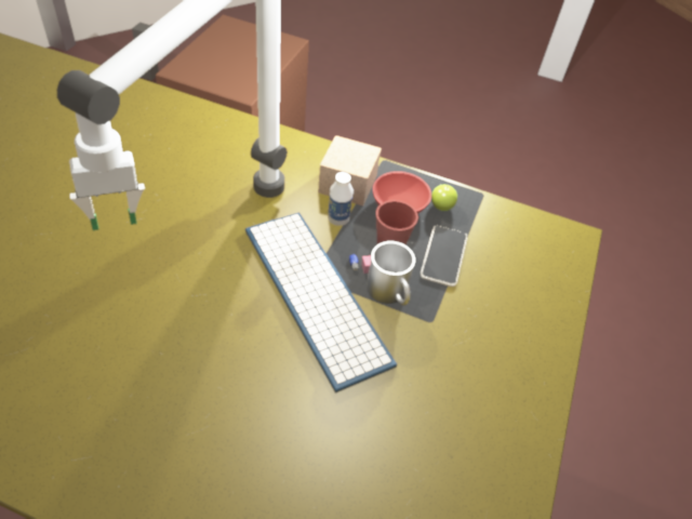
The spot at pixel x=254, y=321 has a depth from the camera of four feet.
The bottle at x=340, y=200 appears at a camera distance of four feet.
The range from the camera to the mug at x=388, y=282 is four feet.
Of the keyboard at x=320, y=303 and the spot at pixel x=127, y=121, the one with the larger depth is the spot at pixel x=127, y=121.
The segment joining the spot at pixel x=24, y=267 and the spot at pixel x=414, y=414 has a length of three feet.
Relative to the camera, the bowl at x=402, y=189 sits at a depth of five feet.
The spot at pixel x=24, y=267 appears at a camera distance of four feet.
